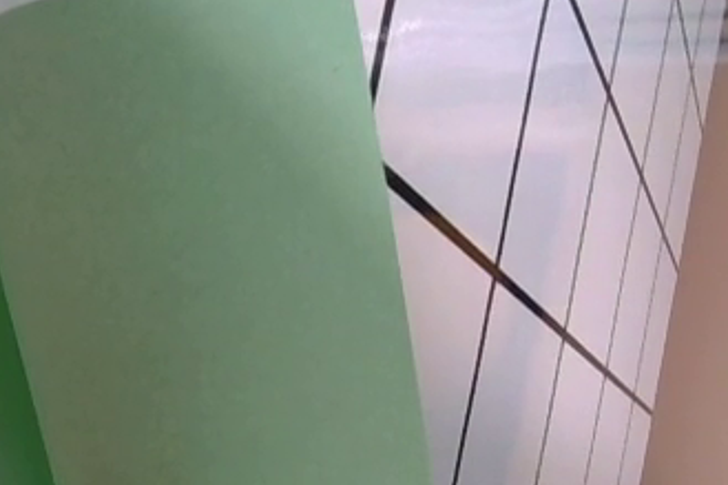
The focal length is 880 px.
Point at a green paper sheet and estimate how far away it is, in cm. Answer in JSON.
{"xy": [171, 129], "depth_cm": 7.6}
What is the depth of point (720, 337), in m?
0.629
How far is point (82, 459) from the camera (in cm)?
8.8
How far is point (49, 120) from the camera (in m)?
0.076
